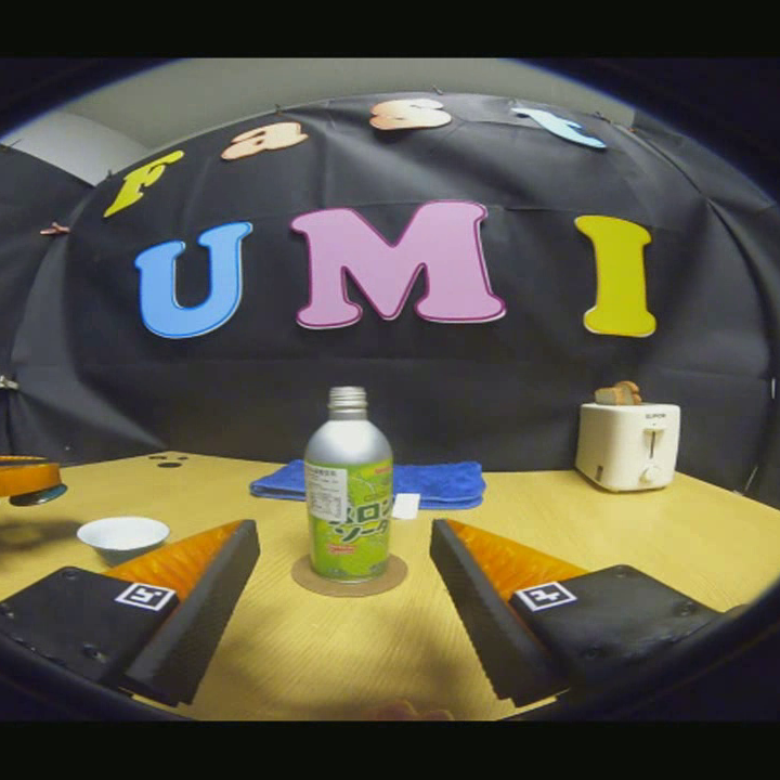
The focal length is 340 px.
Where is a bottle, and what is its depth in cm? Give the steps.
Position in the image: (346, 451)
Opposite edges: (306, 484), (392, 484)
Size in the image = 392 − 306 = 86 px
Actual size ≈ 5.9 cm
Depth = focal length × actual size / size in the image = 340 × 5.9 / 86 = 23.3 cm
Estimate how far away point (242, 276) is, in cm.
62.6
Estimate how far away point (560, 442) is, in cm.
50.7
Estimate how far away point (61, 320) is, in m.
0.721
